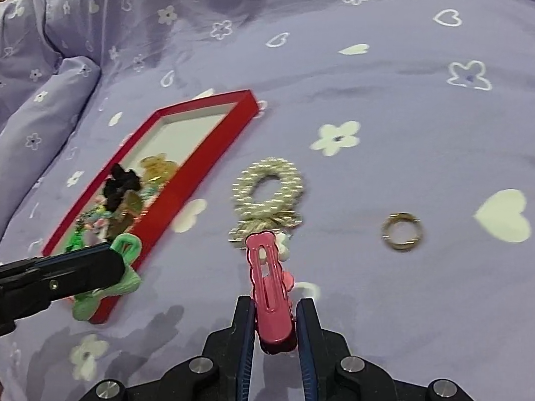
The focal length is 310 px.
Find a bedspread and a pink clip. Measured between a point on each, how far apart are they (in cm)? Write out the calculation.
Bedspread: at (397, 27), depth ≈ 30.3 cm
Pink clip: at (269, 290), depth ≈ 12.9 cm
Offset in the image plane ≈ 31.9 cm
Depth offset = 30.3 − 12.9 = 17.4 cm
Straight-line distance = √(offset in the image plane² + depth offset²) = √(31.9² + 17.4²) = 36.3 cm
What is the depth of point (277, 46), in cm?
39.1
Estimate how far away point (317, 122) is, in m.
0.272
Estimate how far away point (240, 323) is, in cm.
10.3
